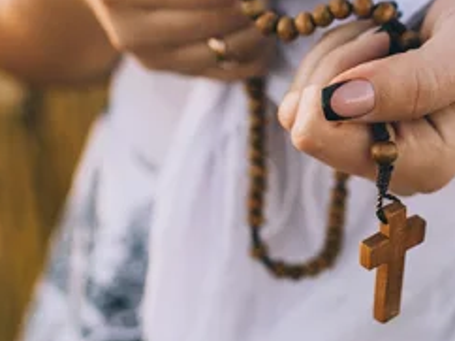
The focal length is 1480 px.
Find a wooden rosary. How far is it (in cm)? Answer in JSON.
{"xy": [382, 146], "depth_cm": 54.0}
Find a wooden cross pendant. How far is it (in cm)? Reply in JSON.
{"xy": [392, 257], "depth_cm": 57.4}
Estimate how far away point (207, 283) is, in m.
0.675
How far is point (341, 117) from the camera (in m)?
0.525
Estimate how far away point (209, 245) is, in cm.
67.8
